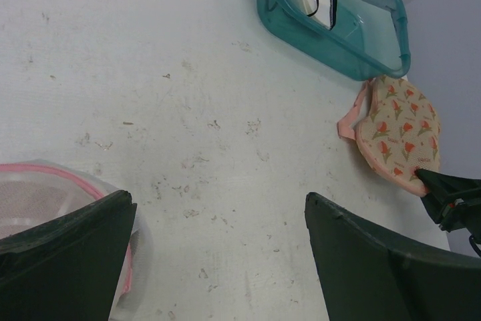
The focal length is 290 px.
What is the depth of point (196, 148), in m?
0.404
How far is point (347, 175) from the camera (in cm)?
54.6
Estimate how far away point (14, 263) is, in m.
0.067
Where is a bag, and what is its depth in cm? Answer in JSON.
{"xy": [395, 135], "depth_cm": 56.2}
